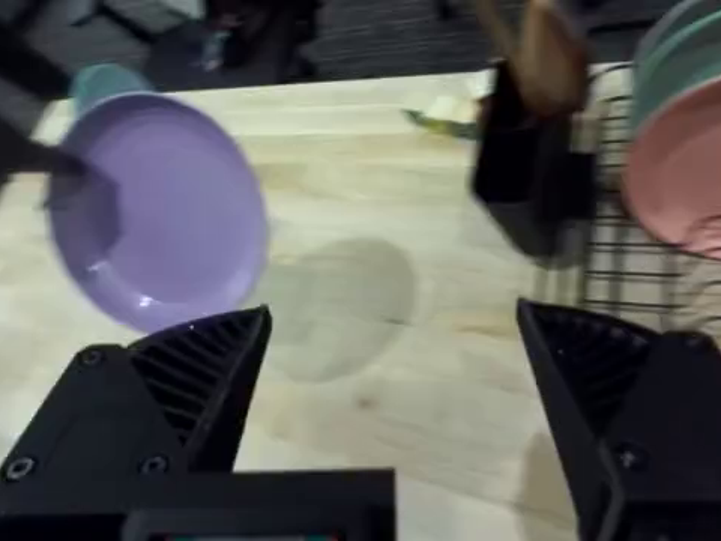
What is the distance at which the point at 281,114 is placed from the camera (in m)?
0.753

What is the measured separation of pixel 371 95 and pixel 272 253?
0.238 meters

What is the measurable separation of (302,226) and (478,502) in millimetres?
358

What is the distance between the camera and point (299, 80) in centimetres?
217.0

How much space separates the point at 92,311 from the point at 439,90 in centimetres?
53.4

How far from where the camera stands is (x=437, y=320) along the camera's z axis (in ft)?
1.722

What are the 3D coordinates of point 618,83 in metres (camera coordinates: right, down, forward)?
(0.263, -0.191, 0.547)

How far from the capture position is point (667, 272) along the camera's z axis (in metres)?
0.452

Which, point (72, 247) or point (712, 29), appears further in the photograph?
point (72, 247)

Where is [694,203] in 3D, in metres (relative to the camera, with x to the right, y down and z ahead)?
(0.264, -0.053, 0.420)

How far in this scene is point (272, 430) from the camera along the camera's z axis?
55.4cm

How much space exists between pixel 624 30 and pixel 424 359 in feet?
4.865

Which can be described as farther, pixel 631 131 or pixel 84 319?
pixel 84 319

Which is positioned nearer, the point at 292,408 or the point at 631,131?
the point at 631,131

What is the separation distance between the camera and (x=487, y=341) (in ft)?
1.625

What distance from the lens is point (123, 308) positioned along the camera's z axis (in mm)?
423

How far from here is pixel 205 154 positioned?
392 millimetres
